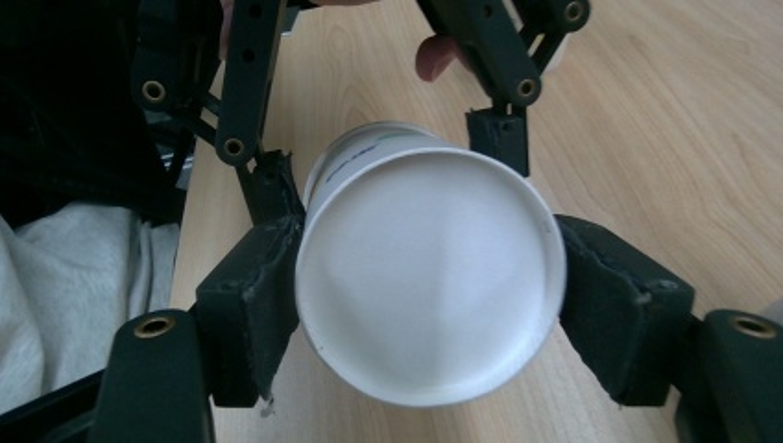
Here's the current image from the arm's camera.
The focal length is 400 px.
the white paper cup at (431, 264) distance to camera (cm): 8
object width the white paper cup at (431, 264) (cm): 5
